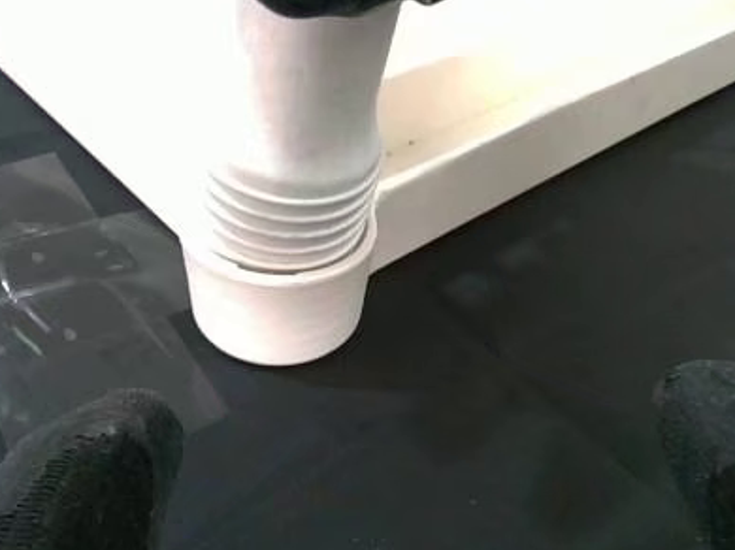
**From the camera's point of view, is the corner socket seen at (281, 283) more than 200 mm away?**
Yes.

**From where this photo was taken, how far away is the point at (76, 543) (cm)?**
7.0 cm.

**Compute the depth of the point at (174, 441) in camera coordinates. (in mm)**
96 mm.

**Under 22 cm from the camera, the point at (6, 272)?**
No.

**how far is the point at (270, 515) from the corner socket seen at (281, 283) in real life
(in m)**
0.072 m.

